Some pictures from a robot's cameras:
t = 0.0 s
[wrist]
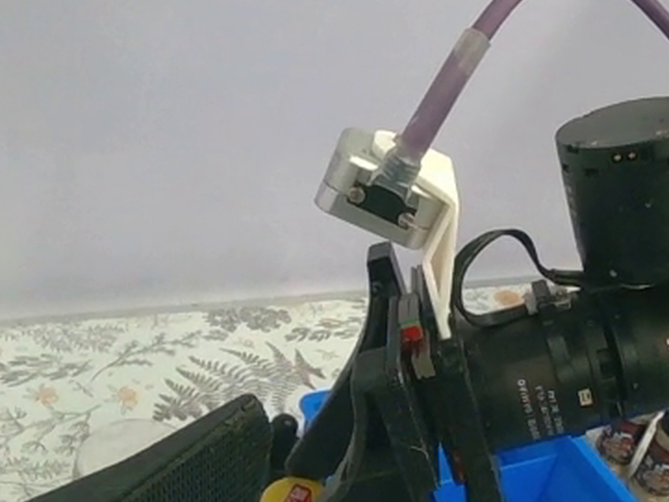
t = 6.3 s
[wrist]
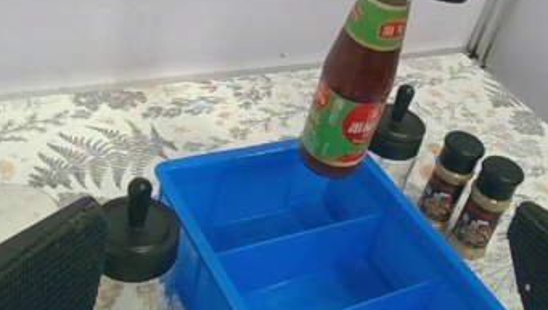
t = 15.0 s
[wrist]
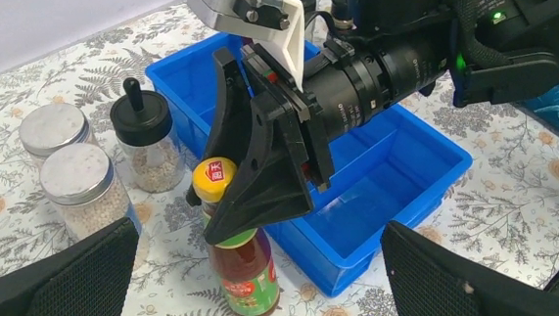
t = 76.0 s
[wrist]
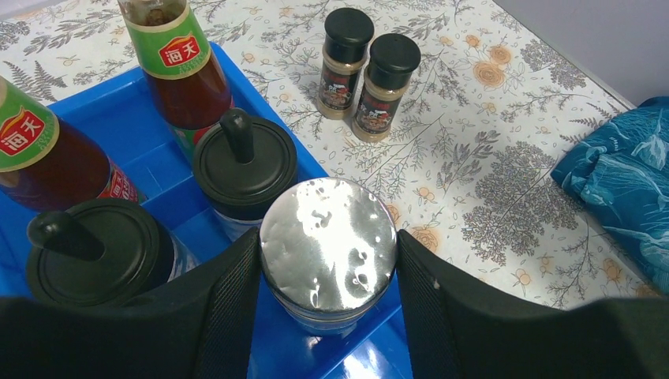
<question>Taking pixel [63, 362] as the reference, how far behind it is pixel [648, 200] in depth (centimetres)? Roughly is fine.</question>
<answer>I'd say 27 cm.</answer>
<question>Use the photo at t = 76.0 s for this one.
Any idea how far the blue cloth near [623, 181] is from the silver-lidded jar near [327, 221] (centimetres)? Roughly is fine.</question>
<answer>My estimate is 33 cm.</answer>
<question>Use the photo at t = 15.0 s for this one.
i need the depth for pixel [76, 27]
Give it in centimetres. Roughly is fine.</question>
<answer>Roughly 69 cm from the viewpoint.</answer>
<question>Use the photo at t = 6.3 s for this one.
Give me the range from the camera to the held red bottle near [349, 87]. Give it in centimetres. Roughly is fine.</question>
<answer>Depth: 48 cm.</answer>
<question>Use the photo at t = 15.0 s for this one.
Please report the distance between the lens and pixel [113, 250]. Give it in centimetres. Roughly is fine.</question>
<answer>12 cm, roughly.</answer>
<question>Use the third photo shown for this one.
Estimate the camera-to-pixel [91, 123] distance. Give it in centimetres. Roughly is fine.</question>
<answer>57 cm.</answer>
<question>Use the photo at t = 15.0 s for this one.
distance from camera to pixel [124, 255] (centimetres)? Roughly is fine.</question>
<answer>Close to 13 cm.</answer>
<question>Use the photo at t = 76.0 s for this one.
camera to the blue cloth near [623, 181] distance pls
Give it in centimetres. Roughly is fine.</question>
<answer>Looks like 32 cm.</answer>
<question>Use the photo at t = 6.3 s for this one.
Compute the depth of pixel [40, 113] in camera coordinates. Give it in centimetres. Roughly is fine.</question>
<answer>It's about 74 cm away.</answer>
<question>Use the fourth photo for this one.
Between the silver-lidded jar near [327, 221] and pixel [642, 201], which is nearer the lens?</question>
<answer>The silver-lidded jar near [327, 221], it seems.</answer>
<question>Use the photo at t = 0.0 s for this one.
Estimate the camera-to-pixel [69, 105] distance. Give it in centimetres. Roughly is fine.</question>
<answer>Somewhere near 70 cm.</answer>
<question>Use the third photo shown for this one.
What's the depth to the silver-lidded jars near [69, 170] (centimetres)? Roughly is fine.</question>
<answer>Around 33 cm.</answer>
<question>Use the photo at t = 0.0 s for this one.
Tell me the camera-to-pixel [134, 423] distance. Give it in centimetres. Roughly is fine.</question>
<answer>Depth: 67 cm.</answer>
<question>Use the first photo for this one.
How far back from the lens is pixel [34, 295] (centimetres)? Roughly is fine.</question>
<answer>I'd say 77 cm.</answer>
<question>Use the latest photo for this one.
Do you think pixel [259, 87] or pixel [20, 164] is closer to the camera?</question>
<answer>Pixel [20, 164], by the look of it.</answer>
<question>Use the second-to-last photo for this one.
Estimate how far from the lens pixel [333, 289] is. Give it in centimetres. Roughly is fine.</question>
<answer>About 41 cm.</answer>
